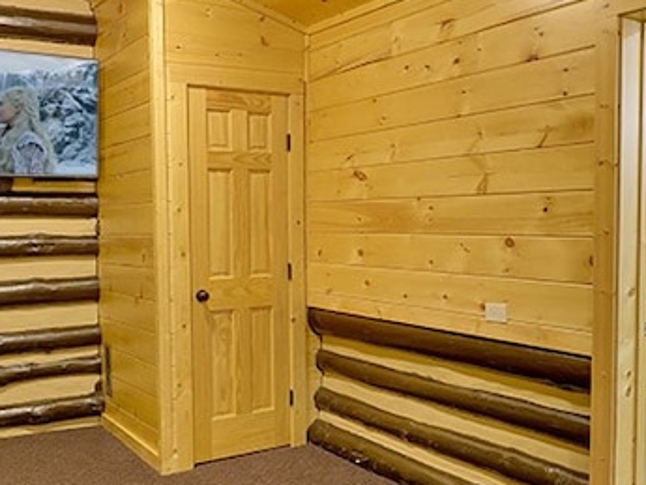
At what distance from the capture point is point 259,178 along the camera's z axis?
4344 millimetres

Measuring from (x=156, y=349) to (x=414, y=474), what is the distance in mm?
1555

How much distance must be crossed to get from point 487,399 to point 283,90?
2169mm

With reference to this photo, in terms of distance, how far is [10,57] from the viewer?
176 inches

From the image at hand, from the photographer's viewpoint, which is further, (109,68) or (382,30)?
(109,68)

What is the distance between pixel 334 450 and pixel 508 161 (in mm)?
2087

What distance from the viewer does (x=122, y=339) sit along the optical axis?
460cm

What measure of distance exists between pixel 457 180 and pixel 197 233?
1545 millimetres

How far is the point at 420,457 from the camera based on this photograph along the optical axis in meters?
3.71

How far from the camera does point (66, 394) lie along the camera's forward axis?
490cm

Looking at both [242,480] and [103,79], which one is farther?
[103,79]

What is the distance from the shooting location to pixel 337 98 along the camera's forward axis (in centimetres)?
418

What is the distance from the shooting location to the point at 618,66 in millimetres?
2671

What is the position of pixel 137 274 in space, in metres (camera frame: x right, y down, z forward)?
(-1.09, 0.19, 4.31)

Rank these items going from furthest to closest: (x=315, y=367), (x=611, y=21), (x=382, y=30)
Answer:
(x=315, y=367) > (x=382, y=30) > (x=611, y=21)

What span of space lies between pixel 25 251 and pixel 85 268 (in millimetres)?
402

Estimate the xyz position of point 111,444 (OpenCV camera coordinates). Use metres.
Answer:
(-1.30, 1.25, 4.50)

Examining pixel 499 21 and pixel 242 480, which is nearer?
pixel 499 21

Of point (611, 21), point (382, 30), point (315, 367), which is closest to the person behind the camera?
point (611, 21)

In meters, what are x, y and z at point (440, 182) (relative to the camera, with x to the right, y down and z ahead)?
(0.56, -0.28, 3.46)

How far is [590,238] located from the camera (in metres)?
2.77

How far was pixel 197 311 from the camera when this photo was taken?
13.6ft

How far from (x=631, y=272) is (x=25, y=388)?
3821mm
